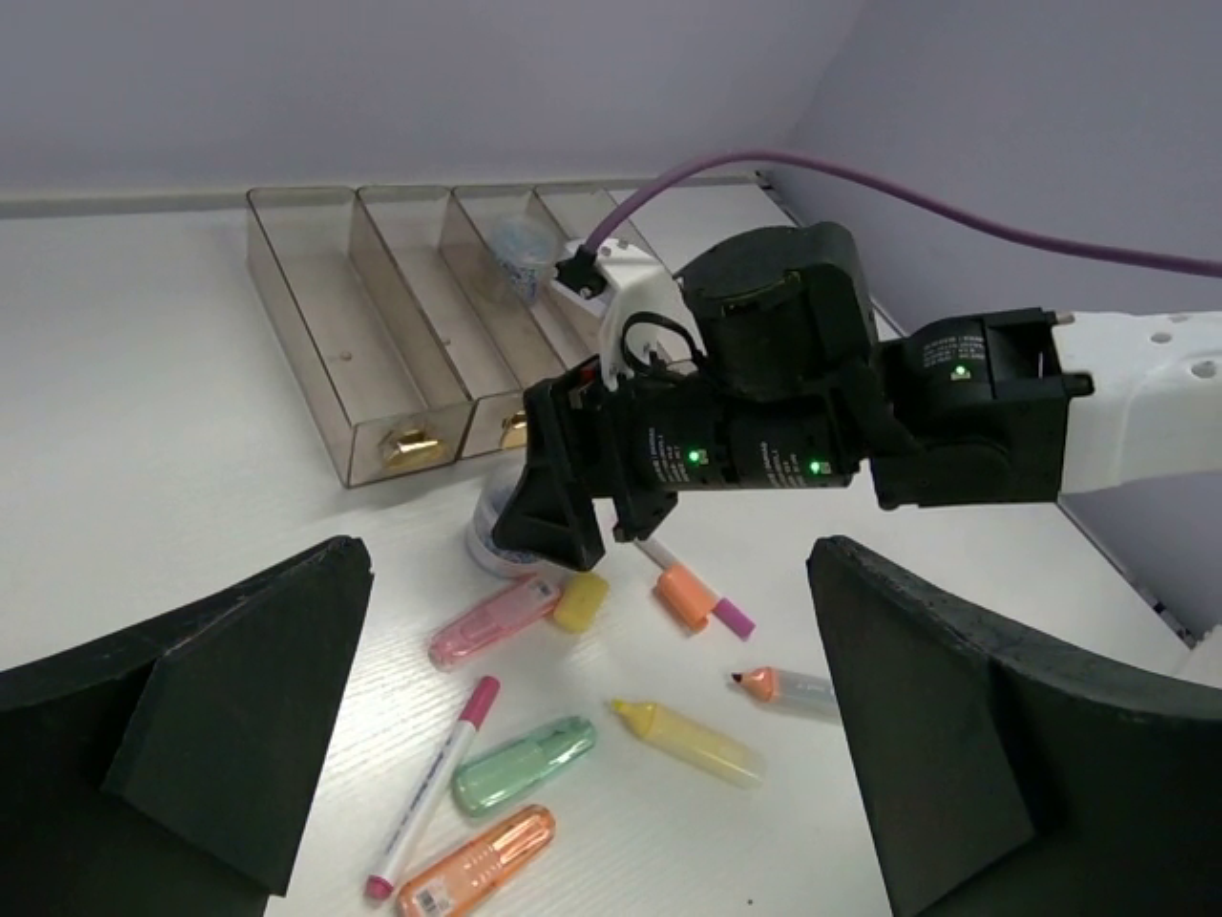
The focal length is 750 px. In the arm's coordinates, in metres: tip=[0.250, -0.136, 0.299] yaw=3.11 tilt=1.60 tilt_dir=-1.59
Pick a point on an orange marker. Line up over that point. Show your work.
Orange marker: at (482, 866)
Where the gripper would land: (401, 873)
Offset right in the image: about 0.038 m
Offset up in the image: about 0.006 m
Image right, in the arm's axes = (cos(yaw), sin(yaw)) = (cos(3.11), sin(3.11)) = (-1.000, 0.032)
Image up, in the arm's axes = (-sin(yaw), cos(yaw)) = (-0.032, -1.000)
Move = offset right * image right + offset up * image up = 0.038 * (-1.000, 0.032) + 0.006 * (-0.032, -1.000) = (-0.038, -0.005) m
Target = tip + move = (0.250, -0.136) + (-0.038, -0.005) = (0.212, -0.141) m
Distance to move = sqrt((-0.038)^2 + (-0.005)^2) = 0.038 m
Lined up to begin with (within 0.02 m)? 0.038 >= 0.02, so no
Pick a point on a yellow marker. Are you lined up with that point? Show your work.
Yellow marker: at (686, 738)
Where the gripper would land: (401, 873)
Offset right in the image: about 0.150 m
Offset up in the image: about 0.083 m
Image right, in the arm's axes = (cos(yaw), sin(yaw)) = (cos(3.11), sin(3.11)) = (-1.000, 0.032)
Image up, in the arm's axes = (-sin(yaw), cos(yaw)) = (-0.032, -1.000)
Move = offset right * image right + offset up * image up = 0.150 * (-1.000, 0.032) + 0.083 * (-0.032, -1.000) = (-0.153, -0.078) m
Target = tip + move = (0.250, -0.136) + (-0.153, -0.078) = (0.097, -0.214) m
Distance to move = sqrt((-0.153)^2 + (-0.078)^2) = 0.172 m
Lined up (within 0.02 m)? 0.172 >= 0.02, so no
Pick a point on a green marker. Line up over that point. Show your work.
Green marker: at (526, 763)
Where the gripper would land: (401, 873)
Offset right in the image: about 0.056 m
Offset up in the image: about 0.058 m
Image right, in the arm's axes = (cos(yaw), sin(yaw)) = (cos(3.11), sin(3.11)) = (-1.000, 0.032)
Image up, in the arm's axes = (-sin(yaw), cos(yaw)) = (-0.032, -1.000)
Move = offset right * image right + offset up * image up = 0.056 * (-1.000, 0.032) + 0.058 * (-0.032, -1.000) = (-0.058, -0.056) m
Target = tip + move = (0.250, -0.136) + (-0.058, -0.056) = (0.192, -0.192) m
Distance to move = sqrt((-0.058)^2 + (-0.056)^2) = 0.081 m
Lined up to begin with (within 0.02 m)? 0.081 >= 0.02, so no
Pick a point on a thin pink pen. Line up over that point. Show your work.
Thin pink pen: at (434, 784)
Where the gripper would land: (401, 873)
Offset right in the image: about 0.009 m
Offset up in the image: about 0.041 m
Image right, in the arm's axes = (cos(yaw), sin(yaw)) = (cos(3.11), sin(3.11)) = (-1.000, 0.032)
Image up, in the arm's axes = (-sin(yaw), cos(yaw)) = (-0.032, -1.000)
Move = offset right * image right + offset up * image up = 0.009 * (-1.000, 0.032) + 0.041 * (-0.032, -1.000) = (-0.010, -0.041) m
Target = tip + move = (0.250, -0.136) + (-0.010, -0.041) = (0.240, -0.177) m
Distance to move = sqrt((-0.010)^2 + (-0.041)^2) = 0.042 m
Lined up to begin with (within 0.02 m)? 0.042 >= 0.02, so no
